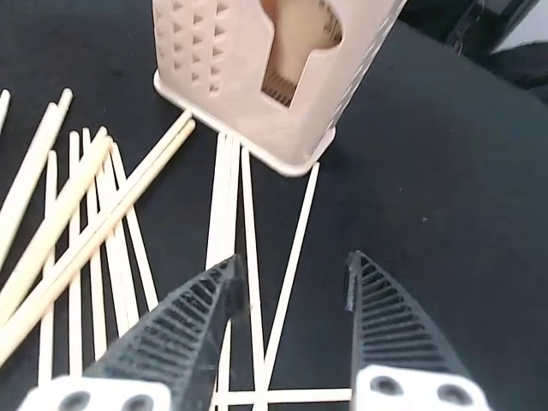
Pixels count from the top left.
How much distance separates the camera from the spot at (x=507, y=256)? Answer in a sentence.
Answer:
Looking through the camera, the spot at (x=507, y=256) is about 10.8 in away.
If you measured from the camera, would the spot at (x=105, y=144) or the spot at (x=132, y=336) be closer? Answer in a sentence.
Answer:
In the depth comparison of the spot at (x=105, y=144) and the spot at (x=132, y=336), the closer one is the spot at (x=132, y=336).
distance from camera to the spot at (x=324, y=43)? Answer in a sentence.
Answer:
Looking through the camera, the spot at (x=324, y=43) is about 7.9 in away.
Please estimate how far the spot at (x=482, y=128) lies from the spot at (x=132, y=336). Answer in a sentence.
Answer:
The distance from the spot at (x=482, y=128) to the spot at (x=132, y=336) is 12.9 in.
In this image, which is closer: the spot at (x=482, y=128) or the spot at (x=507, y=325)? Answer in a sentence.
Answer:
When the spot at (x=482, y=128) and the spot at (x=507, y=325) are compared by distance to the camera, the closer is the spot at (x=507, y=325).
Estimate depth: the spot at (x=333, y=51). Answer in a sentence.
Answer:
In this image, the depth of the spot at (x=333, y=51) is roughly 7.8 in.
